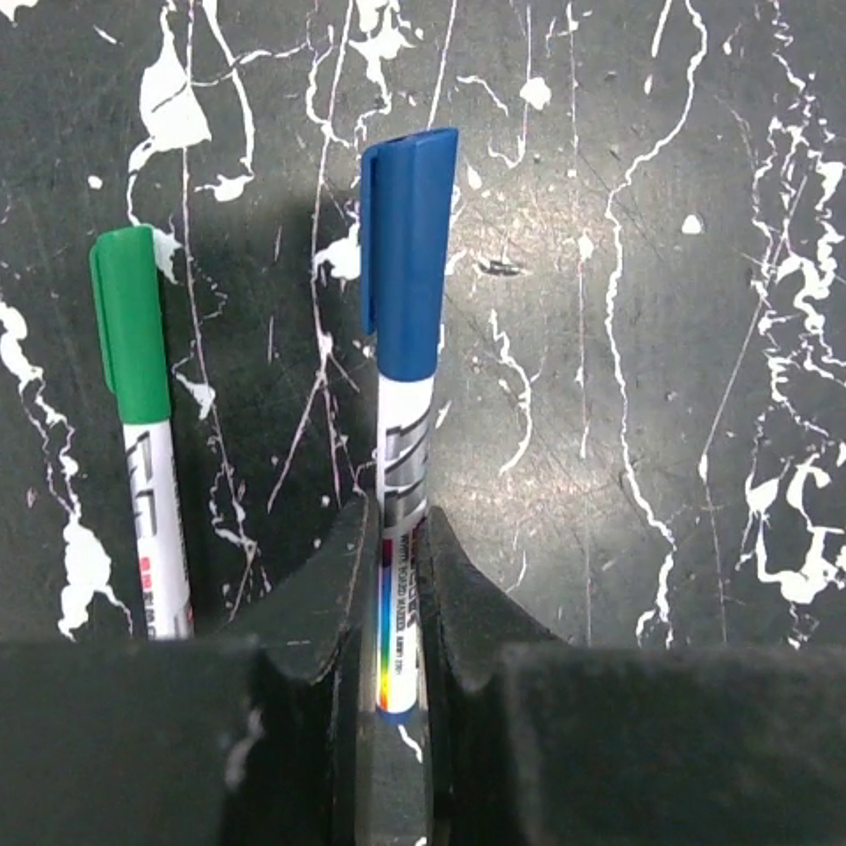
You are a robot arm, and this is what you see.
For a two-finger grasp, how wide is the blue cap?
About 1.3 cm.

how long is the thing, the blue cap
About 3.8 cm.

